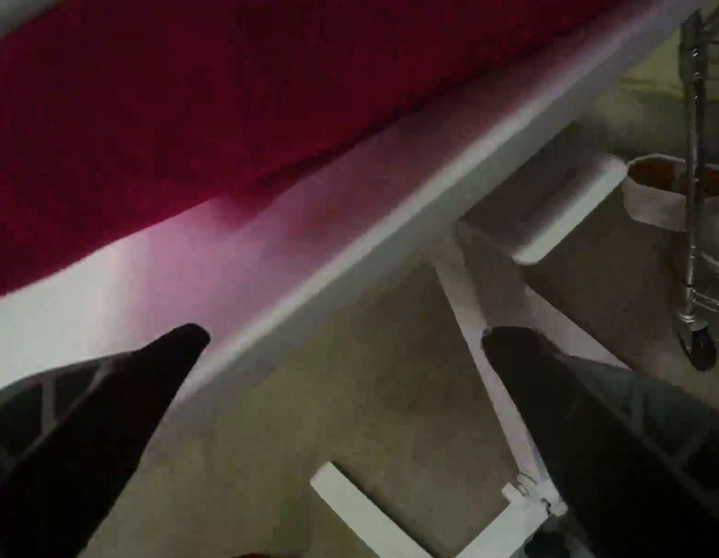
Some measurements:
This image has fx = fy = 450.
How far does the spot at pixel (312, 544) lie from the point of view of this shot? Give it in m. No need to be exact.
It's 0.83 meters away.
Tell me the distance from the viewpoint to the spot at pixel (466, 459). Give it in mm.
Looks like 833 millimeters.
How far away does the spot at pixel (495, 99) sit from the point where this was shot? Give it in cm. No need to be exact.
Somewhere near 17 centimeters.
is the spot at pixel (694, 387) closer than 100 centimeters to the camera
Yes
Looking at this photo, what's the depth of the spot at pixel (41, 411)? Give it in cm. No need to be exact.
Roughly 7 centimeters.
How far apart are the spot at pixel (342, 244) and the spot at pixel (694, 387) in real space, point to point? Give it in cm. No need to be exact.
It's about 88 centimeters.
